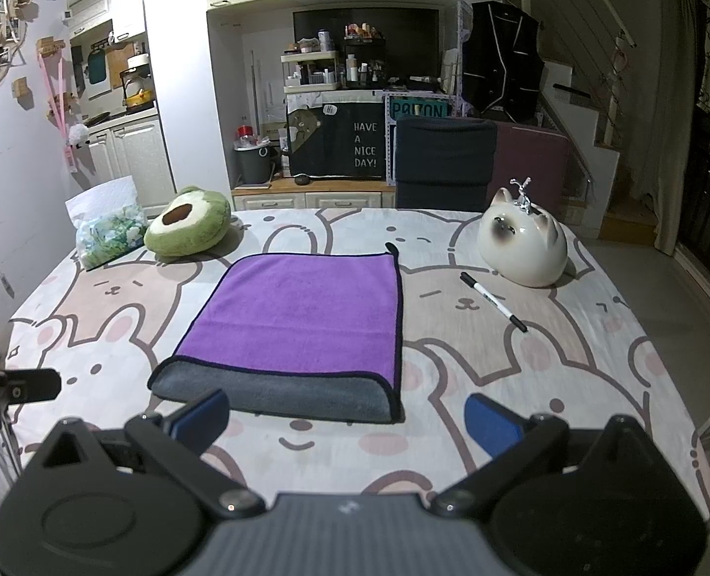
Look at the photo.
Input: How far from the camera would you say pixel (626, 385) is, in feet?
Output: 1.2 feet, roughly.
Input: I'd like to know which is nearer the camera: pixel (194, 108) or pixel (59, 408).
Output: Pixel (59, 408) is closer to the camera.
Input: What's the range from the camera to pixel (338, 194), in feet?
Output: Close to 7.3 feet.
Input: How much deeper does pixel (295, 62) sit in the image than pixel (542, 283), in feet?
Output: 4.5 feet.
